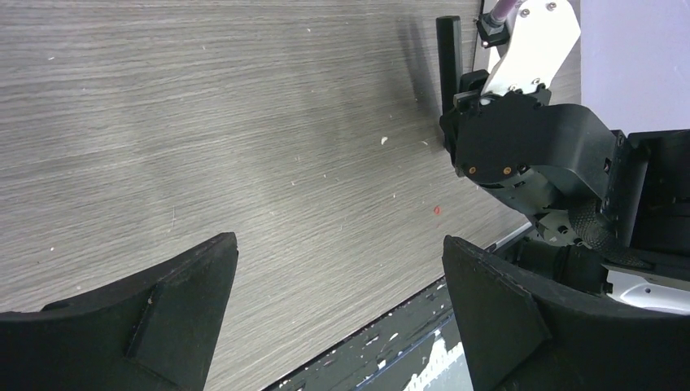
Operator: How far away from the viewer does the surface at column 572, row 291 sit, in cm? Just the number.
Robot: 8.2
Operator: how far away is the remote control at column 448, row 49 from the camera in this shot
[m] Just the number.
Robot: 0.311
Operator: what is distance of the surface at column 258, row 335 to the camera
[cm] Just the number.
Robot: 30.9
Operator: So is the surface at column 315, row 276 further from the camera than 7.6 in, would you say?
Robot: Yes.
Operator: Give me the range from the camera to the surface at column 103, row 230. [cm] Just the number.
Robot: 23.5
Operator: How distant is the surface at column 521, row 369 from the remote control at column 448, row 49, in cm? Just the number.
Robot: 29.0
